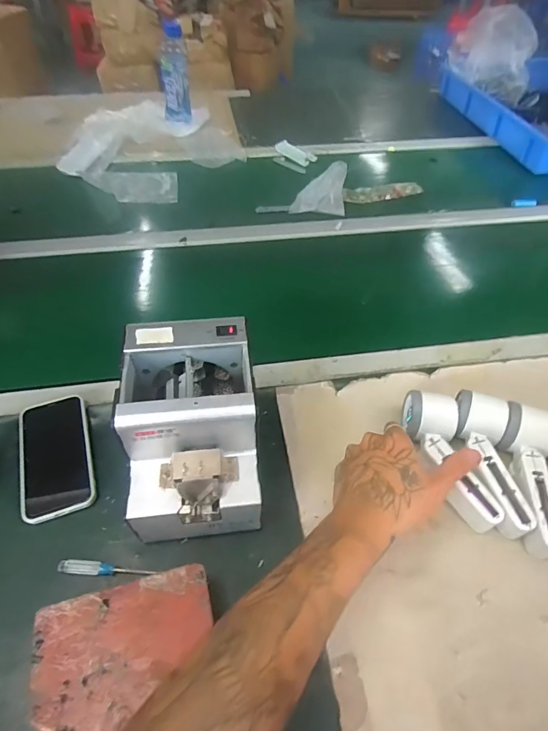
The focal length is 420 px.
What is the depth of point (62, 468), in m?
0.470
